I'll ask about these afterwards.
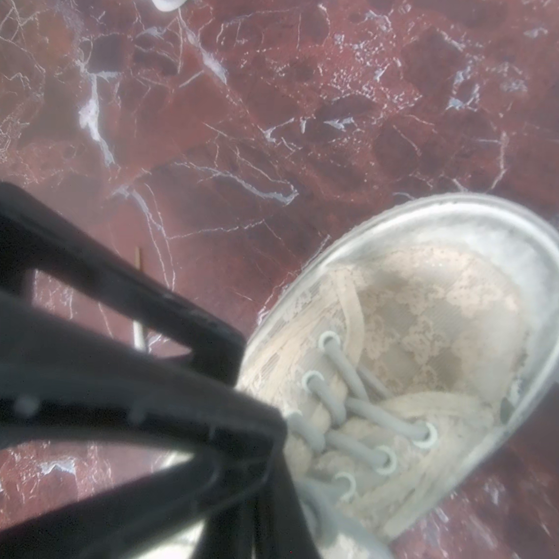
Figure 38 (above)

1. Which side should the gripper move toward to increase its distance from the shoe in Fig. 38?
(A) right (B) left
(B) left
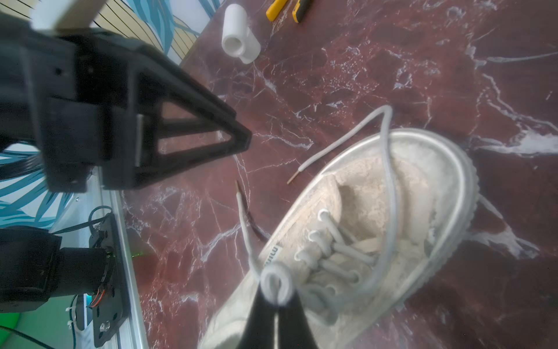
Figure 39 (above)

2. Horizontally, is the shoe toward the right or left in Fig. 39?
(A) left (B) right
(B) right
